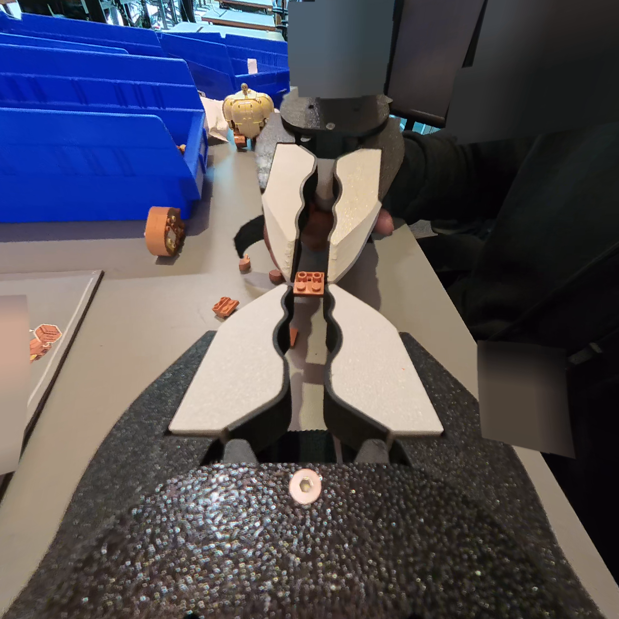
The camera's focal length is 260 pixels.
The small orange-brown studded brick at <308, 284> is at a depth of 13.9 centimetres.
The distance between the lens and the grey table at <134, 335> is 19.9 centimetres.
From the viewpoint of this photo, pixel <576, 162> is 21.1 centimetres away.
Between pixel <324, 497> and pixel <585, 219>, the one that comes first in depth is pixel <324, 497>.
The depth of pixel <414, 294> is 25.5 centimetres.
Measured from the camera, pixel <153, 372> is 18.3 centimetres away.
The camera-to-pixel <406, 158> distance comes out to 28.1 centimetres.
